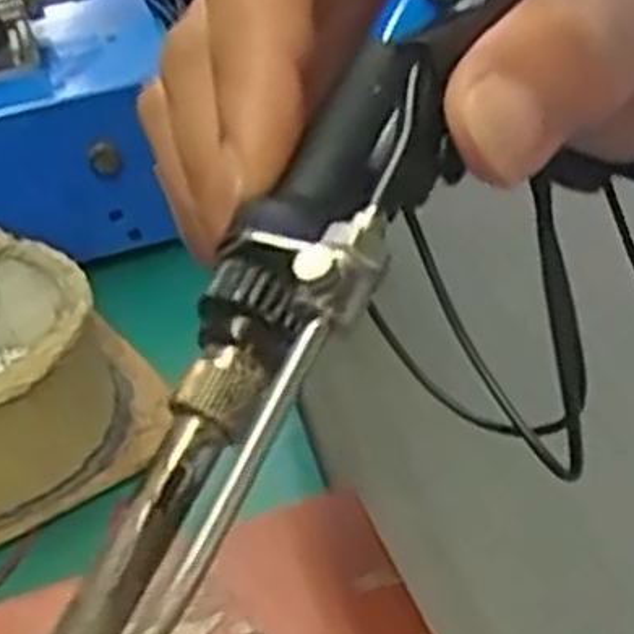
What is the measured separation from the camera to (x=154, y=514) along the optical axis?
15.6cm

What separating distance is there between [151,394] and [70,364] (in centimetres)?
4.7

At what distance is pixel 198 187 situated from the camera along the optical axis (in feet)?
0.649

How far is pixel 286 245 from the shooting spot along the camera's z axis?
6.34 inches

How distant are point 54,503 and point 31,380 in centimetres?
4.2

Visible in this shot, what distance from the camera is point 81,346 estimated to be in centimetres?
31.4

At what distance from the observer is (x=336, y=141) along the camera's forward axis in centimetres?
18.0

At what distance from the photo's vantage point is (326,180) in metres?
0.175

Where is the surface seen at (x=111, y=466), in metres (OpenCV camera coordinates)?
(-0.061, 0.045, 0.328)

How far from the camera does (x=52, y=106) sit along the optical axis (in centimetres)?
37.8

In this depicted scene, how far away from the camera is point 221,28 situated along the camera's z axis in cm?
18.3

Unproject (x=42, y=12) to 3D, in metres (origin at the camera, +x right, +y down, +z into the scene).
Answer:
(-0.098, -0.108, 0.406)

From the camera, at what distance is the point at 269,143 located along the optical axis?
6.96 inches

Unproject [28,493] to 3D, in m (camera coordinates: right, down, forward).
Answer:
(-0.083, 0.051, 0.318)
